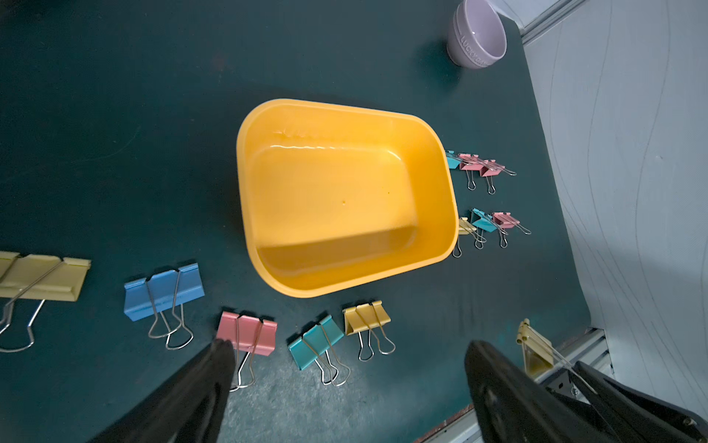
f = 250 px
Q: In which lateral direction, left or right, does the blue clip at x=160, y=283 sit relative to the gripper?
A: left
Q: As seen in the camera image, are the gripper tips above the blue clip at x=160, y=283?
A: no
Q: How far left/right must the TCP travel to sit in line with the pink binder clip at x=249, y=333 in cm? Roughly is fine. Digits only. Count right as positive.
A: -9
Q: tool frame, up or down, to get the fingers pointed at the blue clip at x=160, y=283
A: down
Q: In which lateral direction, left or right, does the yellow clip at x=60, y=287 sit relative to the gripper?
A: left
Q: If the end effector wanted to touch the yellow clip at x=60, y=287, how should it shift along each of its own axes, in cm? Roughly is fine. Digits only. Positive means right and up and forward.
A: [-20, -3, 7]
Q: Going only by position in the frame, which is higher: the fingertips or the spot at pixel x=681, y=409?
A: the fingertips
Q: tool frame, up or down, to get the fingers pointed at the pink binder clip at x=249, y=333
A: down
